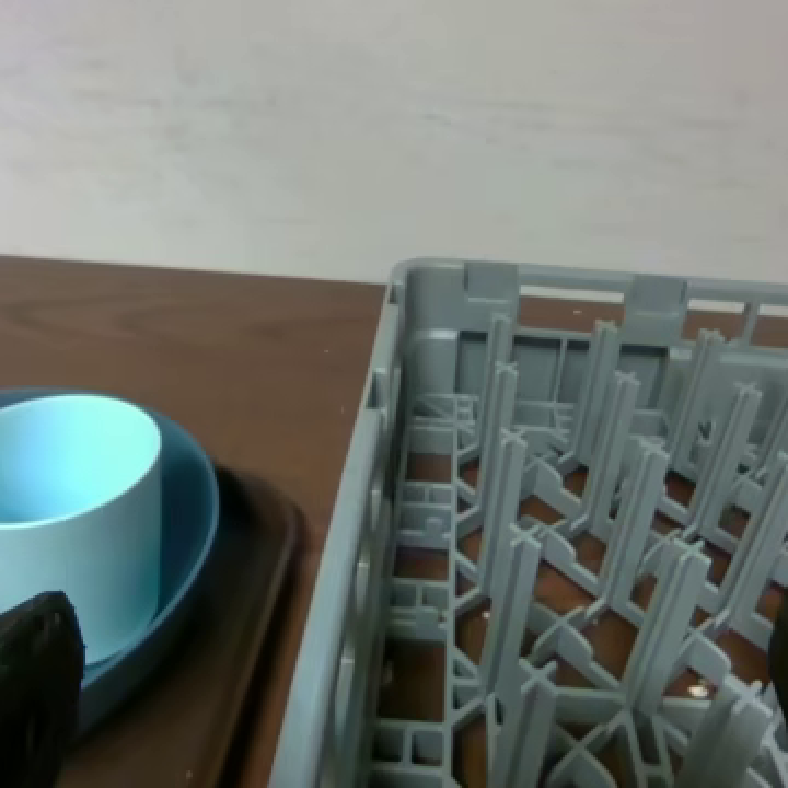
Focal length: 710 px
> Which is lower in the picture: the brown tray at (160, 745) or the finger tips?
The brown tray at (160, 745)
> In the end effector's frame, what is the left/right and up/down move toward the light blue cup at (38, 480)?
Left 147 mm and down 76 mm
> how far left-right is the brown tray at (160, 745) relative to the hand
Left 87 mm
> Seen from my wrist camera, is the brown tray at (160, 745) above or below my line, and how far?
Down 143 mm
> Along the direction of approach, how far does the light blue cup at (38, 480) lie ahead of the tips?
Approximately 166 mm
